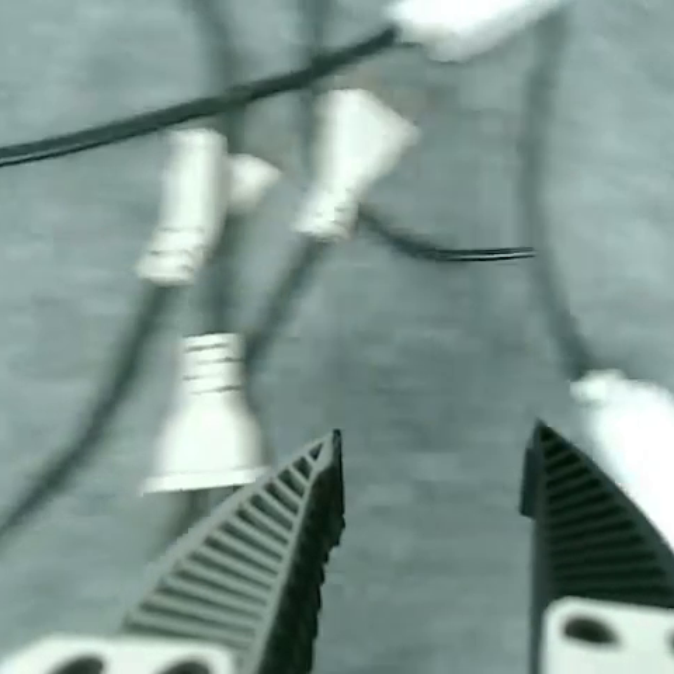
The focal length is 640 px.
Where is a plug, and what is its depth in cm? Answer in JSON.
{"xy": [211, 445], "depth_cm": 14.5}
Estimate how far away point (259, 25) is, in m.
0.153
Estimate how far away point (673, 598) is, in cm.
7.9
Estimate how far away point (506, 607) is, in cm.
15.6
